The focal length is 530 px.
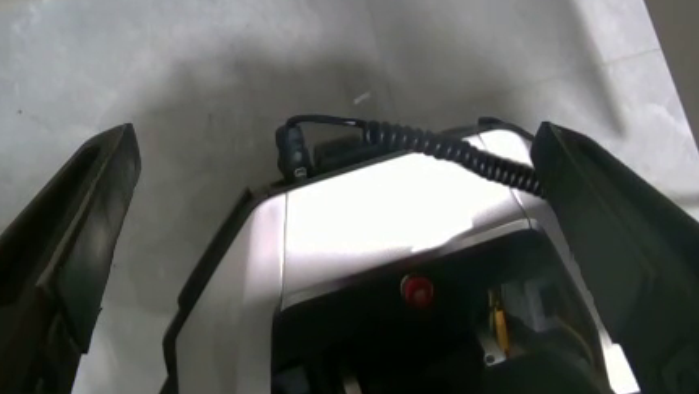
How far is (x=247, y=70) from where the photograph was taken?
2.052ft

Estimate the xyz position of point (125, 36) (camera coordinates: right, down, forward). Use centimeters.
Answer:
(-26.1, -18.7, 57.9)

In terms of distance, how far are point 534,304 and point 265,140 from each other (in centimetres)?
36.2

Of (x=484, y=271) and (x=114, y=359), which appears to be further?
(x=114, y=359)

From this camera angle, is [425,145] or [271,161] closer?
[425,145]

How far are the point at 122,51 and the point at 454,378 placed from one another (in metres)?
0.51

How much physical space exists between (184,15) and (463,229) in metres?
0.40

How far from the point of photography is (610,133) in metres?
0.77

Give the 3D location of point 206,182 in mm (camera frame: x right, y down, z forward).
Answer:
(-180, -18, 645)

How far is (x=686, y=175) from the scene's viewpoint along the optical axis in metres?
0.81

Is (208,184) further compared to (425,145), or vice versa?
(208,184)

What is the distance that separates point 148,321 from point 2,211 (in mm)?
225

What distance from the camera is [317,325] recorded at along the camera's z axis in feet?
1.48

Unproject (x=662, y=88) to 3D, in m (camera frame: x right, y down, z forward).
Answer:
(0.438, -0.154, 0.768)

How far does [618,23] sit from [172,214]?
0.65m

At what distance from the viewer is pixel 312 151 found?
18.42 inches

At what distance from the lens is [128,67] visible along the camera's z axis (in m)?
0.59

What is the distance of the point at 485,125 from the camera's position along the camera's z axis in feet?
1.57

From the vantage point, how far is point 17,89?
55.9 cm

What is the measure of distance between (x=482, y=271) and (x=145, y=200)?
1.318ft

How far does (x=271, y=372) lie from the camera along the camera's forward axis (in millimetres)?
458
